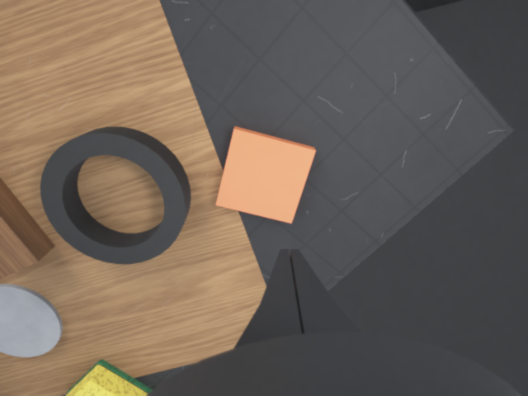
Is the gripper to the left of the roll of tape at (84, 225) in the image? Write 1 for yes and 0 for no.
0

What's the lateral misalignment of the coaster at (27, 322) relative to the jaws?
23.3 cm left

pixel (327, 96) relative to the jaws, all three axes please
3.8 cm right, 4.4 cm up, 15.8 cm forward

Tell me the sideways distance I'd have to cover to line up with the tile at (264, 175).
0.9 cm left

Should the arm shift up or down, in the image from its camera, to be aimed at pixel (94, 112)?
up

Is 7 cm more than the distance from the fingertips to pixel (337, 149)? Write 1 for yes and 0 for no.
0

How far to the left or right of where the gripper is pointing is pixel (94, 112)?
13.6 cm left

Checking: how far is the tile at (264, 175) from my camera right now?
27.4 cm

